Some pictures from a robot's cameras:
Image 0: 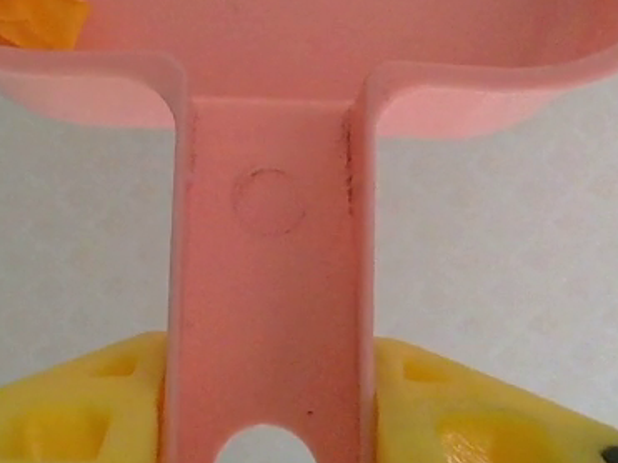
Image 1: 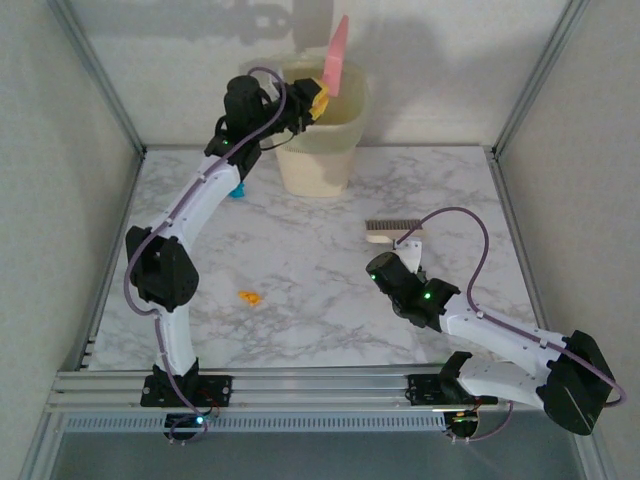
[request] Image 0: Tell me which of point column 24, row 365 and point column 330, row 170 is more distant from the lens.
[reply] Point column 24, row 365
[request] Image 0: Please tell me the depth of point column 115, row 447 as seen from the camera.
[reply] 6.7 cm
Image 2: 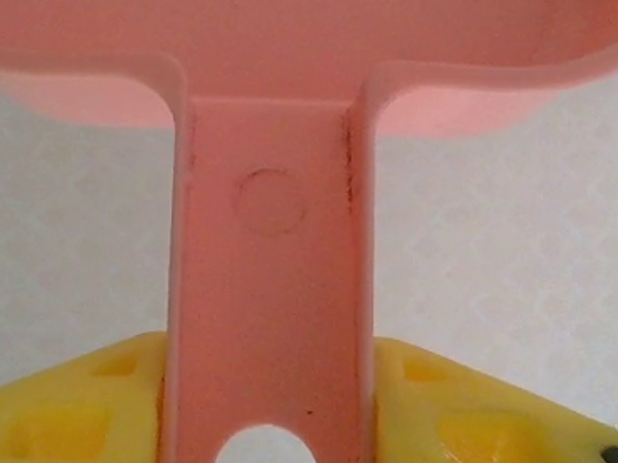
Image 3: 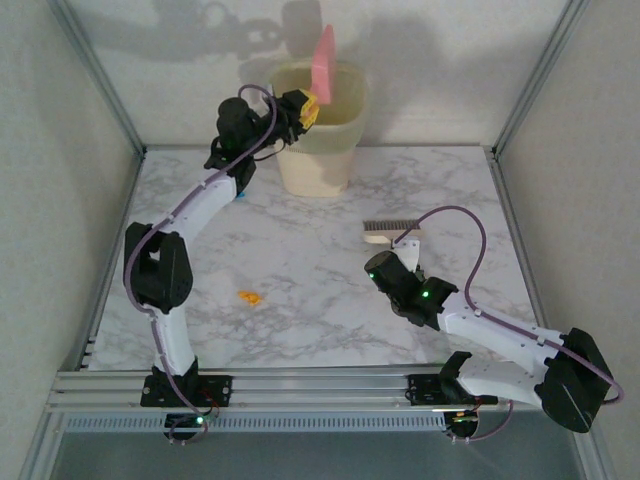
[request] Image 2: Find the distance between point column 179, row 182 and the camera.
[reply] 8.3 cm
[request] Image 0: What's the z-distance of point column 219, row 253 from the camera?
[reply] 8.5 cm
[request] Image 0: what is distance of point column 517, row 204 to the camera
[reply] 69.2 cm
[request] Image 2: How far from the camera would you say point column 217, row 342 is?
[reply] 8.4 cm
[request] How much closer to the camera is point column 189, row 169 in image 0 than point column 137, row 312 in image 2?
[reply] 60.3 cm
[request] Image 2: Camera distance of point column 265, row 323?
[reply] 8.5 cm
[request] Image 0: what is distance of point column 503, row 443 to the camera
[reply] 7.8 cm
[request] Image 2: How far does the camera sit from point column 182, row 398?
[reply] 8.1 cm
